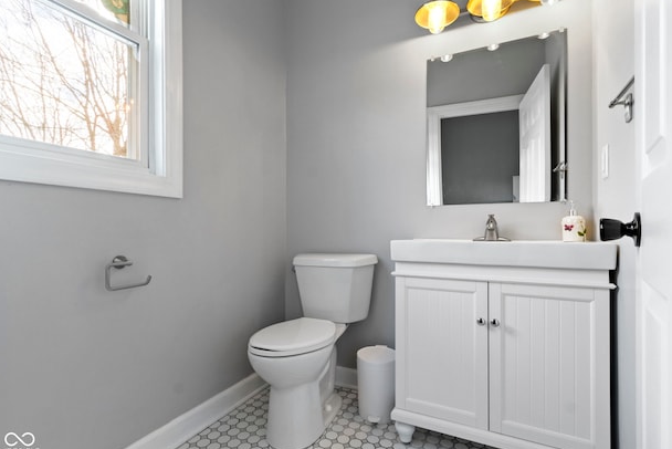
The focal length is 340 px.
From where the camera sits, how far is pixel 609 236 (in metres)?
0.58

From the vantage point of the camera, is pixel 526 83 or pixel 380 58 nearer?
pixel 526 83

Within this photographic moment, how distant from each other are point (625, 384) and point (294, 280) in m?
1.60

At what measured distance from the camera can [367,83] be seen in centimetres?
193

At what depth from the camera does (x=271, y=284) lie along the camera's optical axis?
2.04 meters

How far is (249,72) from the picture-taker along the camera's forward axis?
1.89 meters

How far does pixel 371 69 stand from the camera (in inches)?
75.3

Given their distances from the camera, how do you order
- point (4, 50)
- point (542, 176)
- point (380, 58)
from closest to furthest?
point (4, 50) → point (542, 176) → point (380, 58)

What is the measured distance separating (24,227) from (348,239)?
137 centimetres

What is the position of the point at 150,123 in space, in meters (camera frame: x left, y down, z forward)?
(0.77, -0.42, 1.44)

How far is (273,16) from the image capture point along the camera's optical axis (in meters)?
2.09

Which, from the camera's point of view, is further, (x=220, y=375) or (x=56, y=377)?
(x=220, y=375)

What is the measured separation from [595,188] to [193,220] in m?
1.74

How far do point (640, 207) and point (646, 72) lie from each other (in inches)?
8.6

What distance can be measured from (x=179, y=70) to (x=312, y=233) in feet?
3.53

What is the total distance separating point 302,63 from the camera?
2142mm

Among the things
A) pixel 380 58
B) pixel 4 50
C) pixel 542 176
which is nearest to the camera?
pixel 4 50

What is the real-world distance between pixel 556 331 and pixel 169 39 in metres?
1.88

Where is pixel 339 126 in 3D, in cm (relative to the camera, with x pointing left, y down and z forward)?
(-2, -57, 201)

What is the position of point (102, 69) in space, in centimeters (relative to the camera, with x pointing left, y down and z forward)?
(89, -59, 132)

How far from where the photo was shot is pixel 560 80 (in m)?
1.50

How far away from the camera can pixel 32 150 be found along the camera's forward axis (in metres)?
1.08

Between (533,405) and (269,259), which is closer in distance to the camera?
(533,405)
